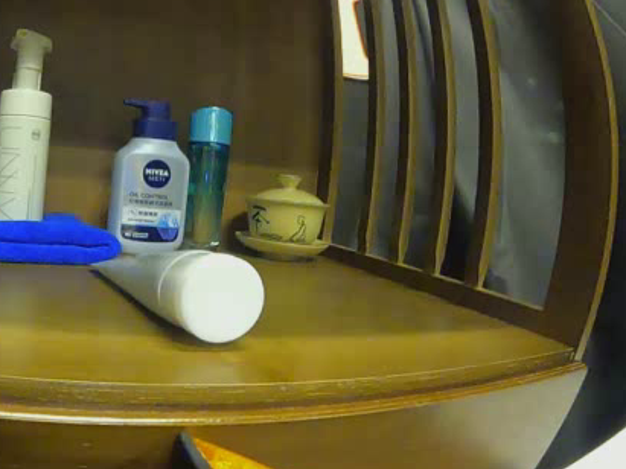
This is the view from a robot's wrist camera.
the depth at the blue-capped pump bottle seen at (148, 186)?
~364 mm
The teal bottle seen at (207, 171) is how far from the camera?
~400 mm
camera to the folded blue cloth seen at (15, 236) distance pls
~269 mm
